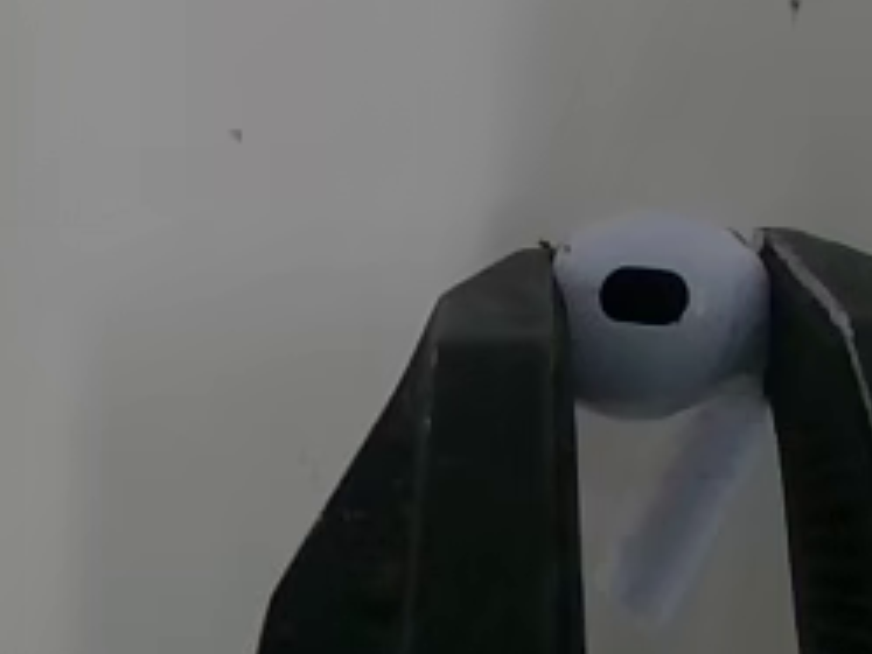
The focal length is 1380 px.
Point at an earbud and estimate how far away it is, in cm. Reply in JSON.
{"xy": [656, 295], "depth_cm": 9.7}
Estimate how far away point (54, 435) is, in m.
0.11
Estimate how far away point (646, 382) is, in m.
0.10
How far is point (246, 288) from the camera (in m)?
0.11
